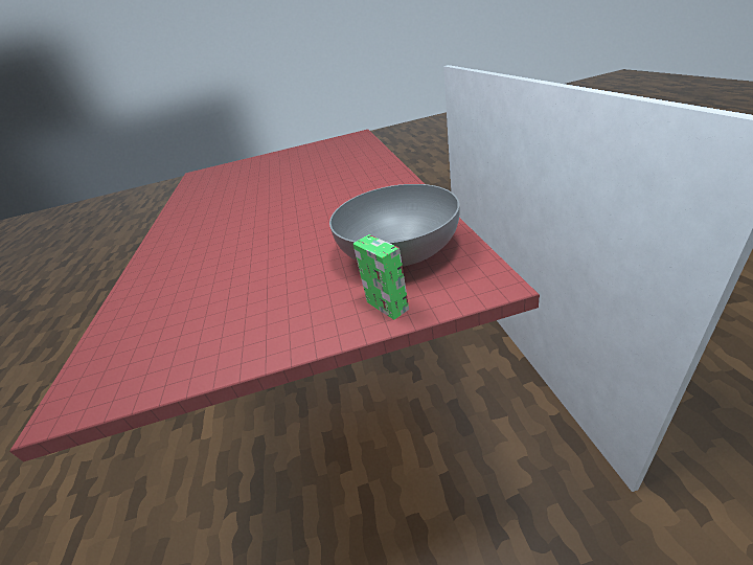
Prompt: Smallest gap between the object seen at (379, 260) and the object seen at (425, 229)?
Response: 1.1 cm

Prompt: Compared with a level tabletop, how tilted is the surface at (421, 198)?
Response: 76°

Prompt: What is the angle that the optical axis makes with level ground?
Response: 35°

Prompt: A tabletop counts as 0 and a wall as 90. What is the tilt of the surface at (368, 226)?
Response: 42°

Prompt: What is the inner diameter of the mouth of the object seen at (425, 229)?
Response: 23.0 cm

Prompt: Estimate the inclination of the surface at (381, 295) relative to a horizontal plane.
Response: 90°

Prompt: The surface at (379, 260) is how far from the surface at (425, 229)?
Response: 26.7 cm

